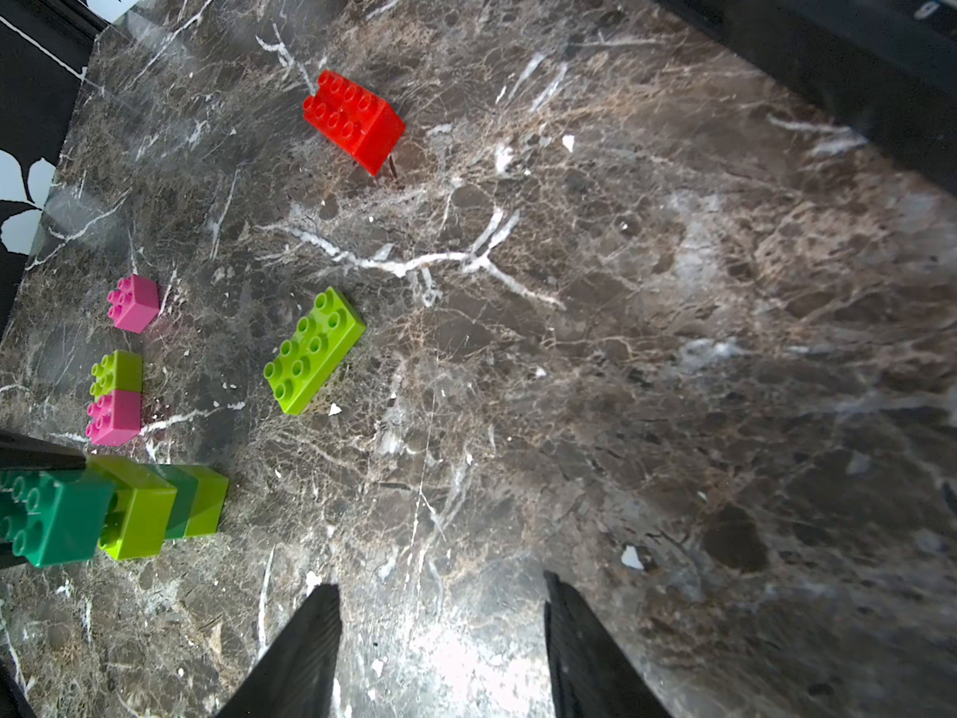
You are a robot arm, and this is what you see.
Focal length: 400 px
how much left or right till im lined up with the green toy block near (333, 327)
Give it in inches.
left 2.2in
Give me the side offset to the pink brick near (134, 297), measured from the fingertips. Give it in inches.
left 9.8in
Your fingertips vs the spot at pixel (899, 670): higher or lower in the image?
higher
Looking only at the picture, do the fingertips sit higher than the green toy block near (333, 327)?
no
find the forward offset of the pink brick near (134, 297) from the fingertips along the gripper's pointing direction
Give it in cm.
24.9cm
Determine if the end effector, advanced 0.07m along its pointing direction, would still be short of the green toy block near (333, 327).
yes
